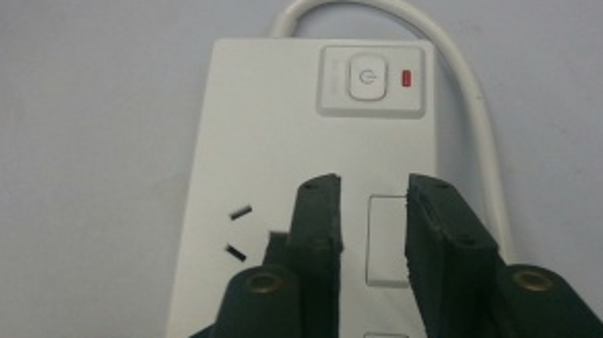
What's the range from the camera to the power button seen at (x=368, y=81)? That's 15.9 centimetres.
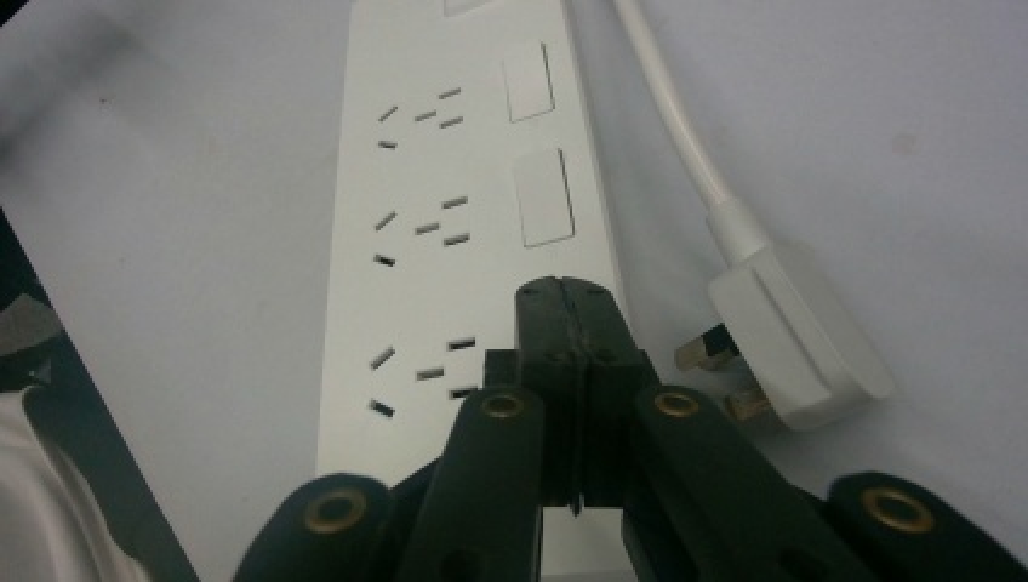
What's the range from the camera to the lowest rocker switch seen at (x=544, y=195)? That's 14.5 centimetres.
